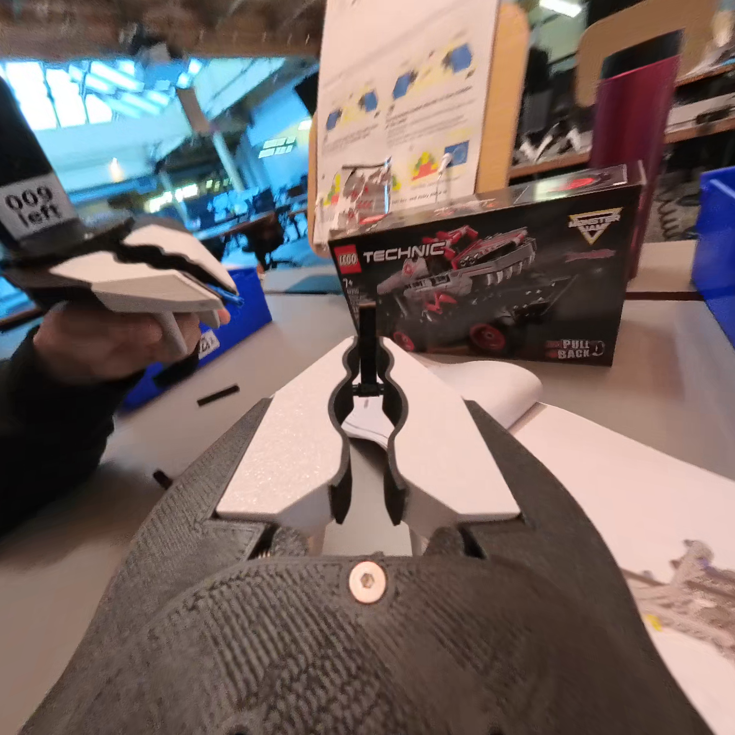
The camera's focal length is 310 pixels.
Compare the black beam at pixel (x=366, y=338) with the point at (x=583, y=521): which one is closer to the camera?
=> point at (x=583, y=521)
Is the open instruction booklet at pixel (x=596, y=497) or is the black set box at pixel (x=485, y=274) the farther one from the camera?
=> black set box
What's the depth to the small black pin at pixel (x=161, y=477)? Measure in cm. A rough figure will do.
=> 26
Could you estimate how far the point at (x=610, y=340) is from the camera? Measure in cm. A rough figure will do.
=> 25
The point at (x=67, y=626) closer than the point at (x=99, y=102)?
=> Yes
